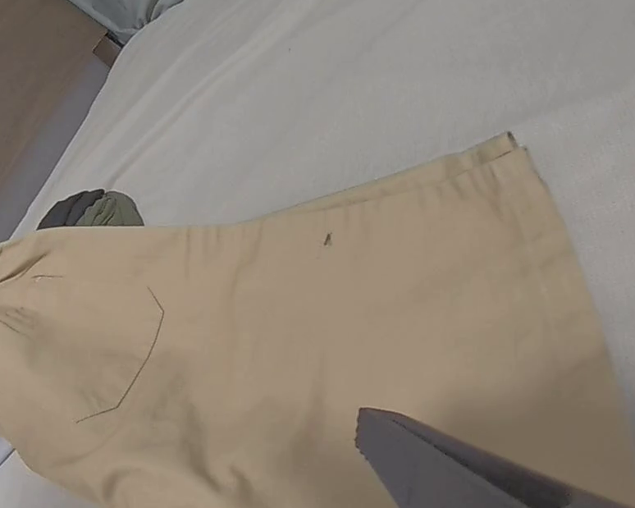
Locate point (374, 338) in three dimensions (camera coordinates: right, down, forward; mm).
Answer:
(32, 45, 241)

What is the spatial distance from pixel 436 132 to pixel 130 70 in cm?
94.1

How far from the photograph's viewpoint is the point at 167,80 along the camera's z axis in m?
0.72

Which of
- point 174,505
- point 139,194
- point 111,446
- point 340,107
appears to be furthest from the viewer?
point 139,194

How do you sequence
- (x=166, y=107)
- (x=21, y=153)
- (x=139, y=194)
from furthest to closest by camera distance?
(x=21, y=153)
(x=166, y=107)
(x=139, y=194)

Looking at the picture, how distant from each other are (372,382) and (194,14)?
3.195 feet

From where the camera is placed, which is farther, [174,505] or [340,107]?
[340,107]

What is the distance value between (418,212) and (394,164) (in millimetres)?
59

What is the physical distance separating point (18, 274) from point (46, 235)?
0.154ft

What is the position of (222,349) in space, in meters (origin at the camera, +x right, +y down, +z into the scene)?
(-0.060, 0.064, 0.280)

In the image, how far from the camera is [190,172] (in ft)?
1.59

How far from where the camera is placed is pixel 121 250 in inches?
12.71

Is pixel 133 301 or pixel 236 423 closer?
pixel 236 423

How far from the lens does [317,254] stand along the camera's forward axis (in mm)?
293

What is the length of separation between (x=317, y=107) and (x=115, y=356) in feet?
0.95

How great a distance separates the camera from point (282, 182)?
0.38 m

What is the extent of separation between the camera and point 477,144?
0.925ft

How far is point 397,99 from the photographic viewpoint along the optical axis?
13.76 inches

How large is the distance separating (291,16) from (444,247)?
45.4cm

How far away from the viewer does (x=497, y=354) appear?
20.7 centimetres

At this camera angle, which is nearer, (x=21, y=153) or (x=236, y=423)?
(x=236, y=423)

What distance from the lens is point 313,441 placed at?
0.21m

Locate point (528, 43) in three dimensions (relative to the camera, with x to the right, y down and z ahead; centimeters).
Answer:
(16.4, -14.4, 29.5)
